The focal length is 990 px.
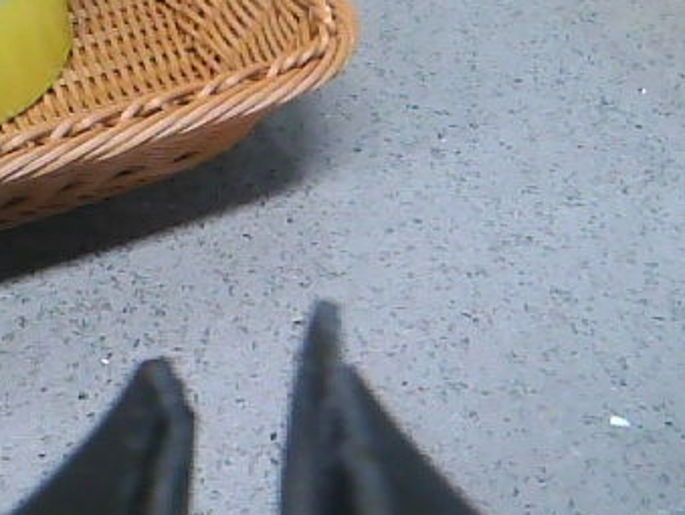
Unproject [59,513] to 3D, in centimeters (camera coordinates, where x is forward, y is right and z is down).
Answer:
(8.2, -2.3, 2.1)

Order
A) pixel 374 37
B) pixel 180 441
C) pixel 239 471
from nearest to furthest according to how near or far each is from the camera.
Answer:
pixel 180 441, pixel 239 471, pixel 374 37

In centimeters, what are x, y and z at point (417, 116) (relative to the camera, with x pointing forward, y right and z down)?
(38.8, 2.9, -5.5)

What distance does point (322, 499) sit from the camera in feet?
0.308

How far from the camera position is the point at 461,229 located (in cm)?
35.3

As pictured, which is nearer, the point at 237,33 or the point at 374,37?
the point at 237,33

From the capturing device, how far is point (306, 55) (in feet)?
1.009

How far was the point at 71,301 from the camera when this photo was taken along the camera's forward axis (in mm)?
323

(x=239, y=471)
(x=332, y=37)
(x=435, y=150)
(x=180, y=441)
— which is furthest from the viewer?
(x=435, y=150)

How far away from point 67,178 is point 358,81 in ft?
0.466

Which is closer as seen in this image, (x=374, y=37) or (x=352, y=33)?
(x=352, y=33)

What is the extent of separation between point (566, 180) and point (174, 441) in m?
0.291

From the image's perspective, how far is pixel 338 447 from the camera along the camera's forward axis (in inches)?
3.72

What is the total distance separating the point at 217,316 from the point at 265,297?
0.058ft

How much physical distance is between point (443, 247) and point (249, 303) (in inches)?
2.80

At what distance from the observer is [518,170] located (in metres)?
0.372

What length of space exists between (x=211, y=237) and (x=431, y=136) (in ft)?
0.316

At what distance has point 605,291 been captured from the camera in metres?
0.340

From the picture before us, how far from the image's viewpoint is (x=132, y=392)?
0.347ft

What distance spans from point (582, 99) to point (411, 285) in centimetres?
11.7

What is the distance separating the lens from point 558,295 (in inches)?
13.31

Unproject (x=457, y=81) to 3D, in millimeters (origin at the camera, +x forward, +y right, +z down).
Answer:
(401, 46, -71)

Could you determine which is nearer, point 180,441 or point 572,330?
point 180,441
